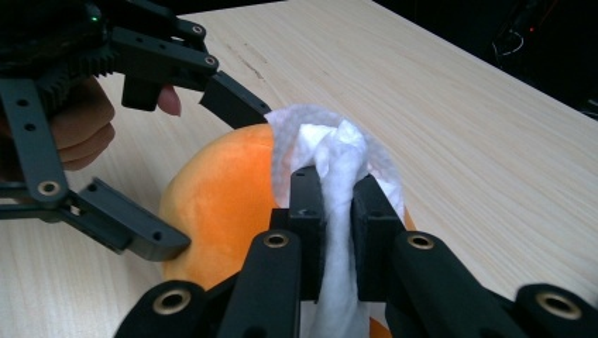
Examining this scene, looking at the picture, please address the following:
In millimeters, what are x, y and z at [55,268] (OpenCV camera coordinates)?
(-155, 64, 194)

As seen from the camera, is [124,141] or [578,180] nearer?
[124,141]

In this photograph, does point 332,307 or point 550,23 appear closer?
point 332,307

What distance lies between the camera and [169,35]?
16.4cm

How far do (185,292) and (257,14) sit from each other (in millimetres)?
515

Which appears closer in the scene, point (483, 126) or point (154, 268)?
point (154, 268)

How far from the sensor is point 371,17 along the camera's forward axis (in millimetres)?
536

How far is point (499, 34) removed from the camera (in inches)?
55.46

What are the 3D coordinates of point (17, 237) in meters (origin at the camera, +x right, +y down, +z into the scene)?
(-0.189, 0.046, 0.205)

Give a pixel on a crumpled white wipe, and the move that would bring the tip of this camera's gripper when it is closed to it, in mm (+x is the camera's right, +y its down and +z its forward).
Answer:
[339,183], offset (3, -2, -22)

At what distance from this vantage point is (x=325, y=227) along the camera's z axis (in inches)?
3.26

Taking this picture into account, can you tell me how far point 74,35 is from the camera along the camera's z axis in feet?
0.420

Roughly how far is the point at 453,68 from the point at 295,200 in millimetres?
451

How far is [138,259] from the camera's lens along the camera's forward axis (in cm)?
20.2

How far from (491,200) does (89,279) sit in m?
0.319

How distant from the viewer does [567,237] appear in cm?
25.5

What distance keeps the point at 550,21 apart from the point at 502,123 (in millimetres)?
1528

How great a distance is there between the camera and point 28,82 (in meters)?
0.116
